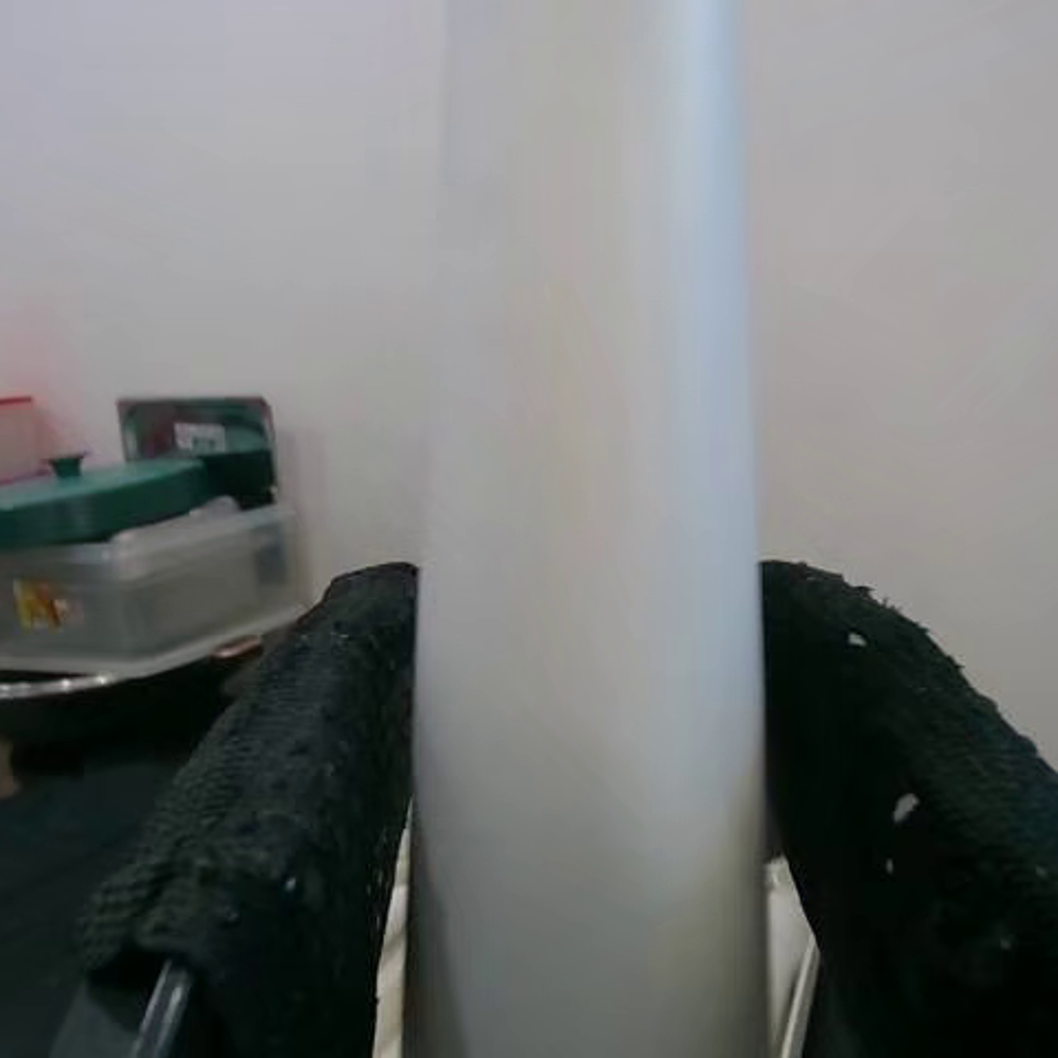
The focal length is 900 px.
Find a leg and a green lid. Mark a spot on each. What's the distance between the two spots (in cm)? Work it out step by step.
Leg: at (585, 552), depth ≈ 7.4 cm
Green lid: at (67, 505), depth ≈ 81.8 cm
Offset in the image plane ≈ 41.9 cm
Depth offset = 81.8 - 7.4 = 74.4 cm
Straight-line distance = sqrt(offset in the image plane^2 + depth offset^2) = sqrt(41.9^2 + 74.4^2) = 85.4 cm
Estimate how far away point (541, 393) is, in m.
0.076
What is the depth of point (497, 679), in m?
0.075
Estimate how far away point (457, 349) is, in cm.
8.2
